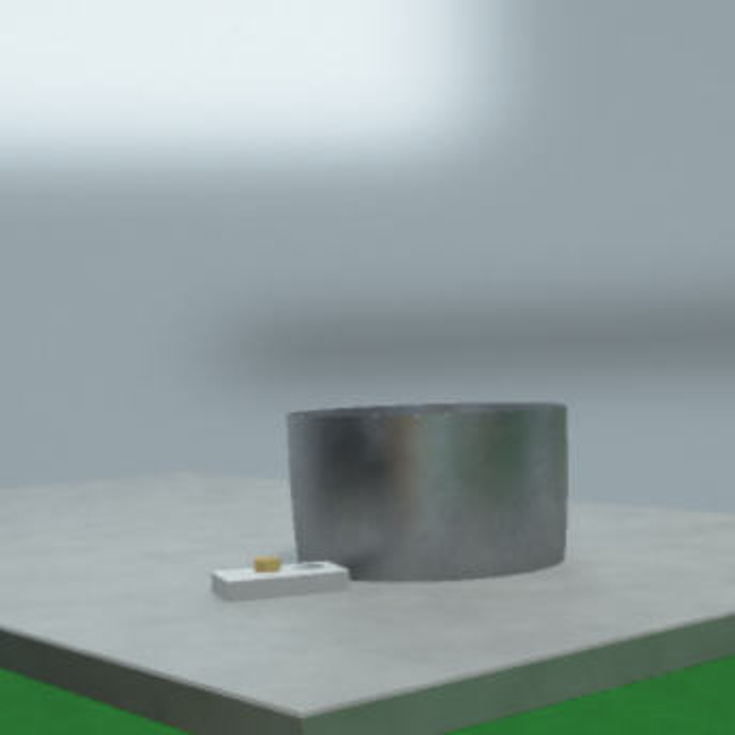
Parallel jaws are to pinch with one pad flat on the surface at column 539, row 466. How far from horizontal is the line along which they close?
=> 1°
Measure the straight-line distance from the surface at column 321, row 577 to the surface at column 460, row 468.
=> 13.3 centimeters
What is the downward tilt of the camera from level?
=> 0°
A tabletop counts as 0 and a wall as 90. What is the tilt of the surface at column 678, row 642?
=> 90°
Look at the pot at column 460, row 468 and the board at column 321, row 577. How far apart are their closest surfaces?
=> 0.8 centimeters
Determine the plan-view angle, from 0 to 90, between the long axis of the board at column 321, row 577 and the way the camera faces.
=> 70°
